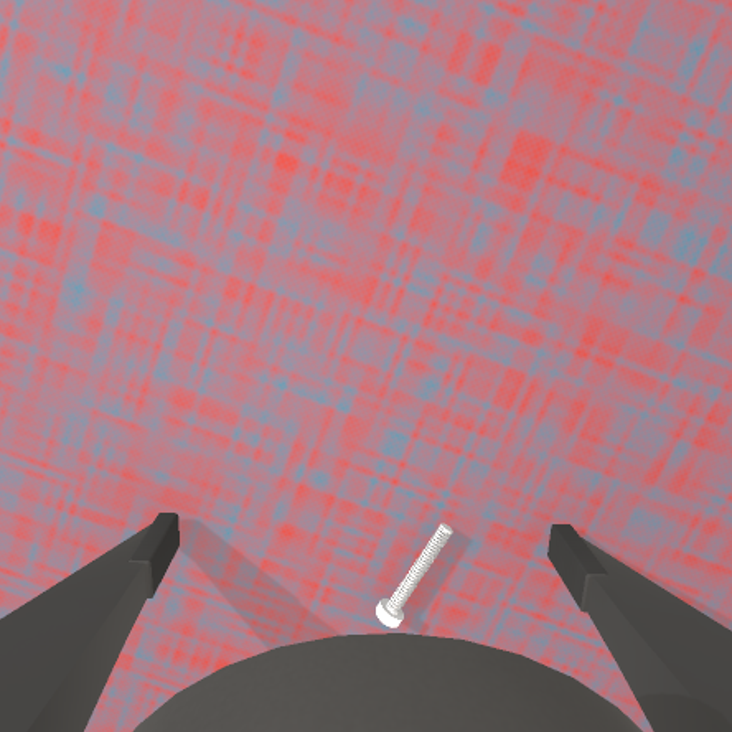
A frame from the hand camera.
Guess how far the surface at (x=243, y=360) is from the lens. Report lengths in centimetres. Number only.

13.8

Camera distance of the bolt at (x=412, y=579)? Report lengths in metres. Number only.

0.147

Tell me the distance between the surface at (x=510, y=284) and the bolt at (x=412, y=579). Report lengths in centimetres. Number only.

8.3

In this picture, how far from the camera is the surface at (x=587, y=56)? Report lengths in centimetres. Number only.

12.6

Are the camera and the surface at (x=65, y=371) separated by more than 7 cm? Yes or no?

Yes

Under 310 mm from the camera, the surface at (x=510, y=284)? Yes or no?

Yes

